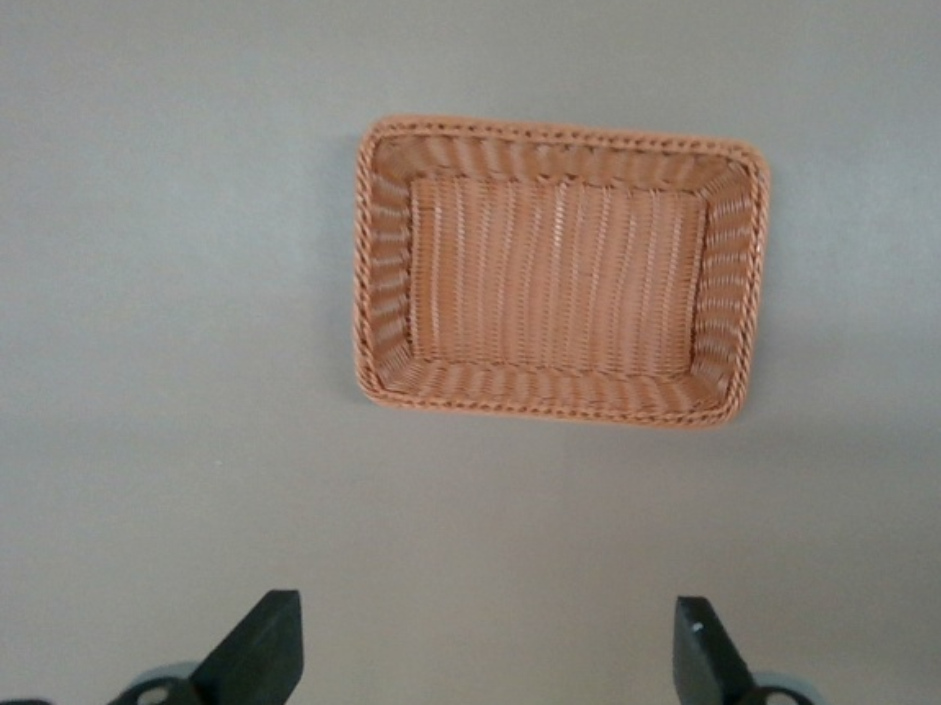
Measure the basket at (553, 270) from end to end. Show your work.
Real span ≈ 34.0 cm
Opposite edges: (358, 257), (757, 286)
Span in pixels = sqrt((757 - 358)^2 + (286 - 257)^2) = 400 px
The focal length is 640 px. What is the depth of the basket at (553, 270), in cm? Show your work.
Depth = focal length * real span / span in pixels = 640 * 34.0 / 400 = 54.4 cm
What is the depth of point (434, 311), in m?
0.60
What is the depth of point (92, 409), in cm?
62.2
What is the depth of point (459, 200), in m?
0.58
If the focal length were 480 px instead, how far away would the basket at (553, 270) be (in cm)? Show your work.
Depth = focal length * real span / span in pixels = 480 * 34.0 / 400 = 40.8 cm
